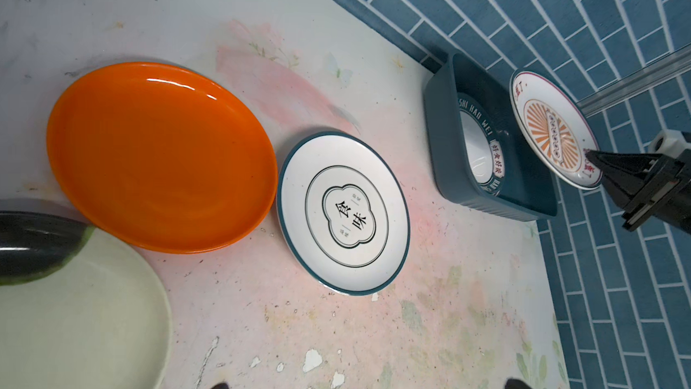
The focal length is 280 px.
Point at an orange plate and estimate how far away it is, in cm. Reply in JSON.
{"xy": [161, 154], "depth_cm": 22.7}
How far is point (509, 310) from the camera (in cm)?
52.1
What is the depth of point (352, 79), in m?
0.393
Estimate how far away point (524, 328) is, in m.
0.542
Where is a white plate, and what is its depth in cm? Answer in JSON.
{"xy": [342, 207], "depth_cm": 33.1}
